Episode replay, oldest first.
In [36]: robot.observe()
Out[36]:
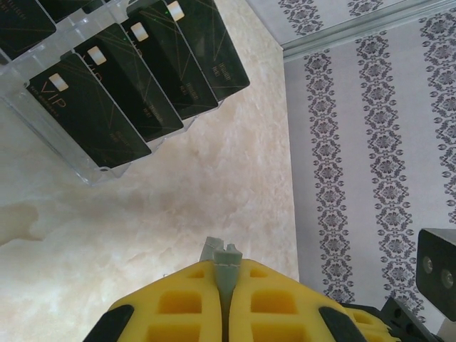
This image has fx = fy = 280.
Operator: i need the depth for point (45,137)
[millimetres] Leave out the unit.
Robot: 205
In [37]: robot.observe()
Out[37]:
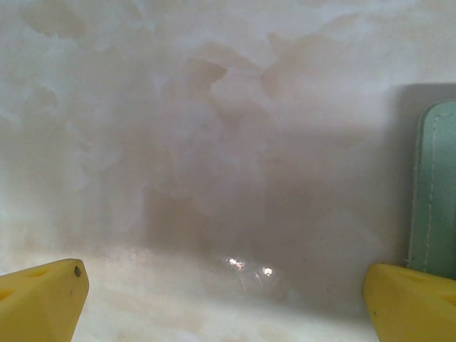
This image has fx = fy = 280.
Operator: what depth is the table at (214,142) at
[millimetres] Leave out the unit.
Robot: 98
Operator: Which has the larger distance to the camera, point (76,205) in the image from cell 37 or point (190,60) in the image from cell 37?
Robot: point (76,205) in the image from cell 37
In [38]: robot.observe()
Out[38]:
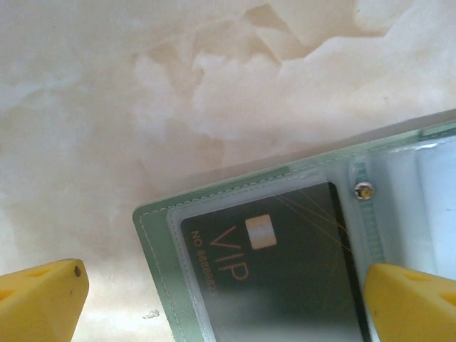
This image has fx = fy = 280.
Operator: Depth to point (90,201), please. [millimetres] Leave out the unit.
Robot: 111
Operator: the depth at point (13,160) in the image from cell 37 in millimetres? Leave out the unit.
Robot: 121
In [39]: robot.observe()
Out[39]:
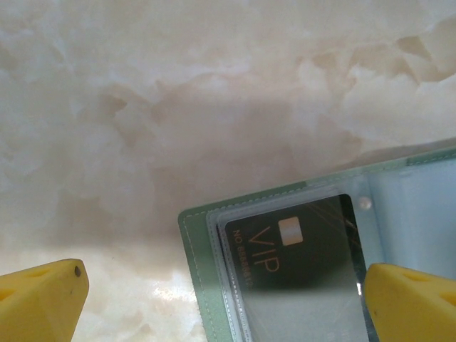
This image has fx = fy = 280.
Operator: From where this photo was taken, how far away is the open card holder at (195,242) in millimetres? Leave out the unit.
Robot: 130
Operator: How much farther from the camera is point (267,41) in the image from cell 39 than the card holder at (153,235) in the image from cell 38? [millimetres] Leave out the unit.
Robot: 21
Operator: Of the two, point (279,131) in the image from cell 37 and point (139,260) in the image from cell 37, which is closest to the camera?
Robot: point (279,131) in the image from cell 37
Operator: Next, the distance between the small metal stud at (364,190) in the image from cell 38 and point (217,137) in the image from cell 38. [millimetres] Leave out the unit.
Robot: 55
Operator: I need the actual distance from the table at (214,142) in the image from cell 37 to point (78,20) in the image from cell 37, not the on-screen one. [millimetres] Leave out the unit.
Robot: 68
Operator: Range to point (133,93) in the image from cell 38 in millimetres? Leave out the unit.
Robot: 103
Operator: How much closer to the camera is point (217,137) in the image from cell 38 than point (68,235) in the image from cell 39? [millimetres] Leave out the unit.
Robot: 32
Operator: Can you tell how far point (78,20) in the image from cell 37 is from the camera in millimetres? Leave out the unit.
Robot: 103
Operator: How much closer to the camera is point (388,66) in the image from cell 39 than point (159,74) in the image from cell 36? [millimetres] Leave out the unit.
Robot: 97
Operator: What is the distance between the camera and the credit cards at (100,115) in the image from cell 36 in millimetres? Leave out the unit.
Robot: 203
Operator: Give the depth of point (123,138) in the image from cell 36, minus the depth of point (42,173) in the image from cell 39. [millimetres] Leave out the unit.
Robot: 82
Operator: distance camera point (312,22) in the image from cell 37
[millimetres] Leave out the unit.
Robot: 84
